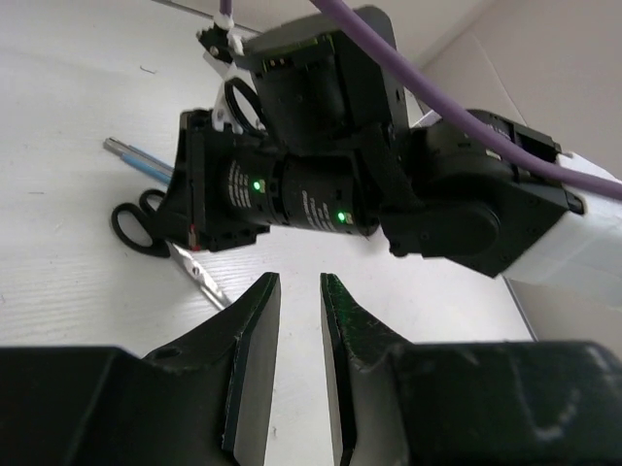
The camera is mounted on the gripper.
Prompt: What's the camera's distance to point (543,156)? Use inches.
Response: 7.9 inches

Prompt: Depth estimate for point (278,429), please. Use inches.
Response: 13.3 inches

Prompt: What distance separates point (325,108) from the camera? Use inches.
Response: 7.0 inches

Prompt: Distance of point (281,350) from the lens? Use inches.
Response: 14.6 inches

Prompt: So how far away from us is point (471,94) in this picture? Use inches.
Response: 31.5 inches

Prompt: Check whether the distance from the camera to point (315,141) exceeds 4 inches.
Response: yes

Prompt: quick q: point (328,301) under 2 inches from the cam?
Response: no

